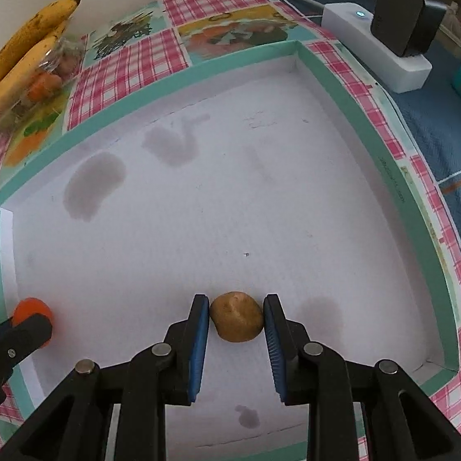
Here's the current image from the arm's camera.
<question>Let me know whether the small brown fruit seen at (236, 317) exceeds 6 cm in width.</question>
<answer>No.</answer>
